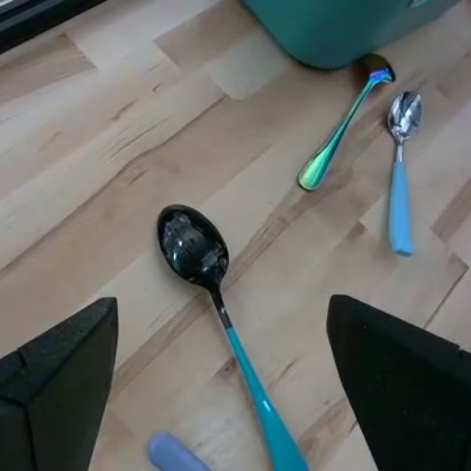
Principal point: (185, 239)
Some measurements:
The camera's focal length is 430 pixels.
Express the teal handle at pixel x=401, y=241's location in a fingertip-centered frame whose axes match the camera (x forward, y left, z up). Units: cm. Answer: (19.8, -14.7, 1.7)
